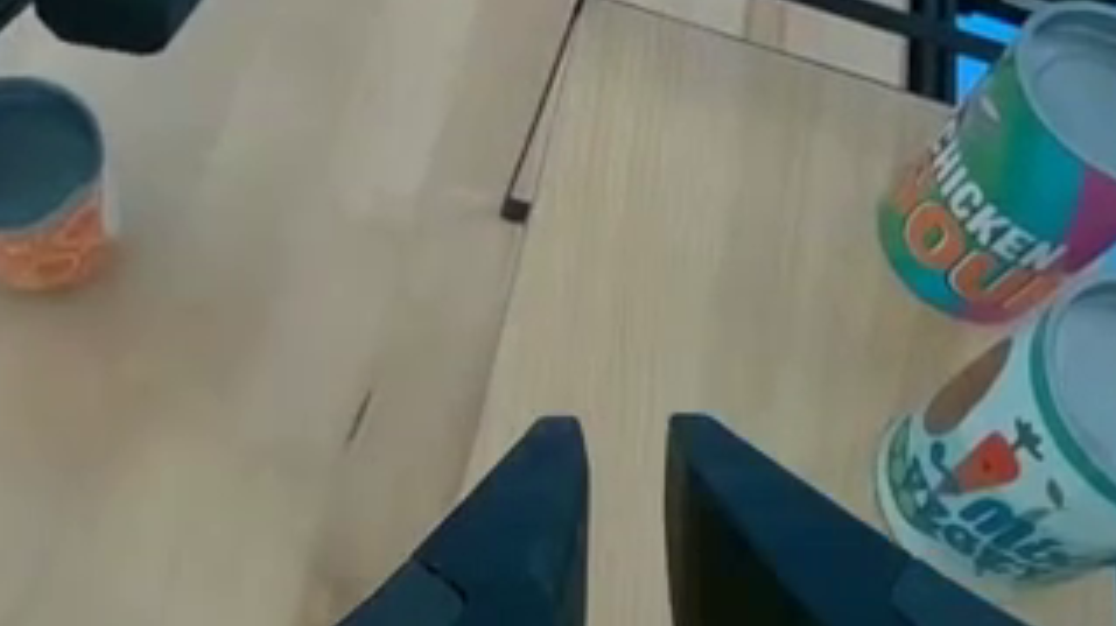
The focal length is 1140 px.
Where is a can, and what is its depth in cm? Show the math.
Position in the image: (1082, 134)
Edges: (972, 95), (1115, 239)
Span in the image = sqrt((1115 - 972)^2 + (239 - 95)^2) = 203 px
Actual span ≈ 5.6 cm
Depth = focal length * actual span / span in the image = 1140 * 5.6 / 203 = 31.4 cm
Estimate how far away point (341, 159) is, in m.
0.524
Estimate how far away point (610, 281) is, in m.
0.348
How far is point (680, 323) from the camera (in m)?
0.346
